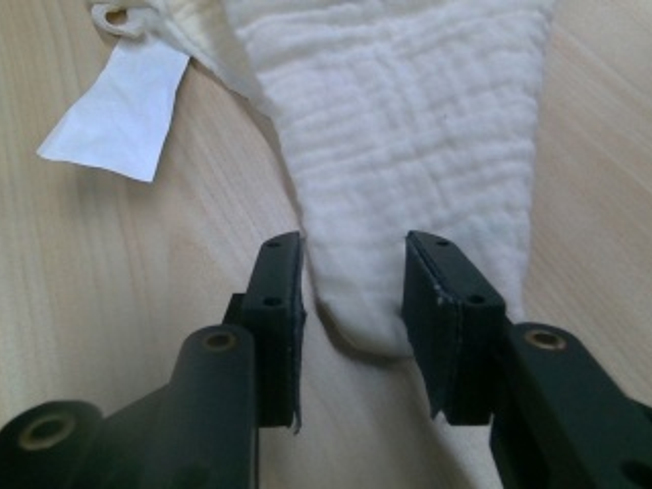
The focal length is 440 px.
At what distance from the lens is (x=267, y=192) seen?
13.0 cm

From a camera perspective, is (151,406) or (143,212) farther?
(143,212)

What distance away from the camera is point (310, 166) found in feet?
0.37

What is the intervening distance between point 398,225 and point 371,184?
13 millimetres

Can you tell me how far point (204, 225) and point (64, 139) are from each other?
0.05m

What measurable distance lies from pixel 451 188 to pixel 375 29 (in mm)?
56

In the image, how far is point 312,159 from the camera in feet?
0.37

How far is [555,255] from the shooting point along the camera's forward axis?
12.1 centimetres

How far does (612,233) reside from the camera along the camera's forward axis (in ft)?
0.41

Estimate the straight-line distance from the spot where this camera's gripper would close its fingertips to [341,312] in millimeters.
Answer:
20

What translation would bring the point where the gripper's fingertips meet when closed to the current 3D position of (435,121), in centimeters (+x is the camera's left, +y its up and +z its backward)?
(-2.2, 4.0, 0.0)

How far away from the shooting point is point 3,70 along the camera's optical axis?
154 mm

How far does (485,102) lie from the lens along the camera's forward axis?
4.40 inches

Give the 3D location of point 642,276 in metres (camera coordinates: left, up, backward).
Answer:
(-0.084, -0.008, -0.119)

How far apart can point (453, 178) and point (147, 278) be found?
82 mm

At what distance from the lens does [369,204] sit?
0.343 feet

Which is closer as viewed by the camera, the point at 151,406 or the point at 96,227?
the point at 151,406

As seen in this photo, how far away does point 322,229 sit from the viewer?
102 millimetres

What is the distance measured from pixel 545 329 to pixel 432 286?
19 millimetres

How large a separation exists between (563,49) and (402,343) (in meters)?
0.14

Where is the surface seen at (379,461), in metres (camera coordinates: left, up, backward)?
(-0.012, -0.047, -0.096)

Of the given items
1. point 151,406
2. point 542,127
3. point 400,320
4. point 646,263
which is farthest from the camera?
point 542,127

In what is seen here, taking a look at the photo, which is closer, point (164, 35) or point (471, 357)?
point (471, 357)

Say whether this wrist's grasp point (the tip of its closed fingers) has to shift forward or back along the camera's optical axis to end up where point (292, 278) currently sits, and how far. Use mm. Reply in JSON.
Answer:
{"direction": "back", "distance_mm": 32}

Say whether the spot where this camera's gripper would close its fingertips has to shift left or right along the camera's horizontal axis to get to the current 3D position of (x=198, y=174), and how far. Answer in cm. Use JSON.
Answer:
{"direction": "left", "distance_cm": 4.4}

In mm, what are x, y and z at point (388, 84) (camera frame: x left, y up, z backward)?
(-17, 43, -120)

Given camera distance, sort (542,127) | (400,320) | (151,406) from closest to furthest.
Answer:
(151,406), (400,320), (542,127)
